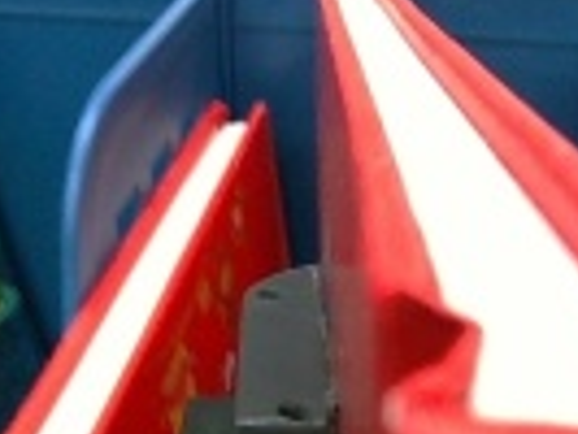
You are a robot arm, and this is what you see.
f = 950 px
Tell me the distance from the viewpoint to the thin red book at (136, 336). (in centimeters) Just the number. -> 13.6
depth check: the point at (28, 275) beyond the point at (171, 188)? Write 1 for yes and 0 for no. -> 1
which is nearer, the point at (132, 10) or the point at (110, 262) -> point at (110, 262)
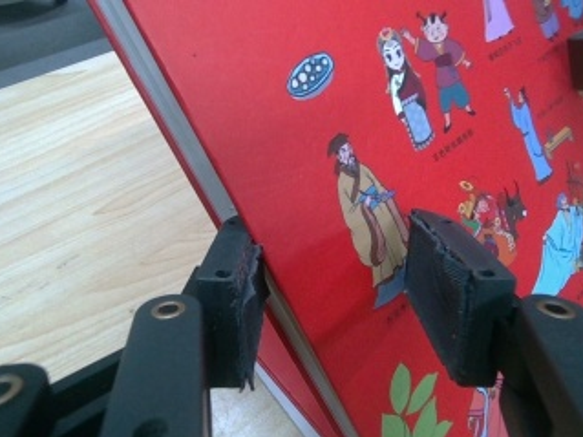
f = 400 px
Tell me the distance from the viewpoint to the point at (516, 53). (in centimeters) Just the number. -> 13.2
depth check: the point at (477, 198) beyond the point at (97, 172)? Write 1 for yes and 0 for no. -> 0
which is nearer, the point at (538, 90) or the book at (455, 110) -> book at (455, 110)
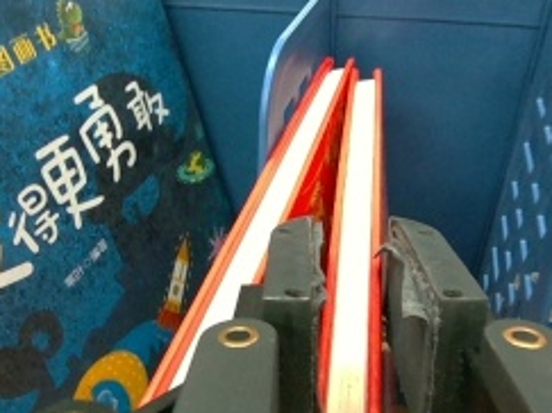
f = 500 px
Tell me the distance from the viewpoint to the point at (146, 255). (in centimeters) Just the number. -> 20.4
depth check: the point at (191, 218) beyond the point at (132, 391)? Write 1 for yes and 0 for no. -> 1
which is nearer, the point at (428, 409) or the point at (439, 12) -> point at (428, 409)
